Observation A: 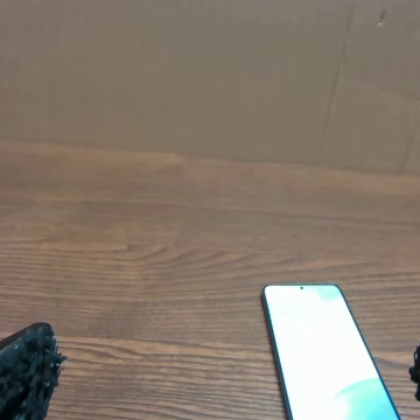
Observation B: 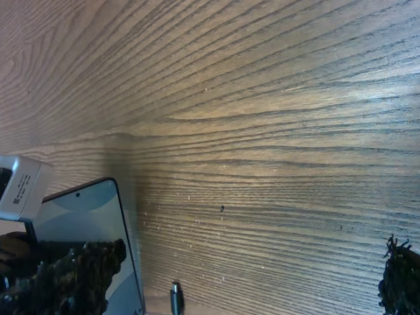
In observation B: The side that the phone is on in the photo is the left.
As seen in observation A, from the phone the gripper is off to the left.
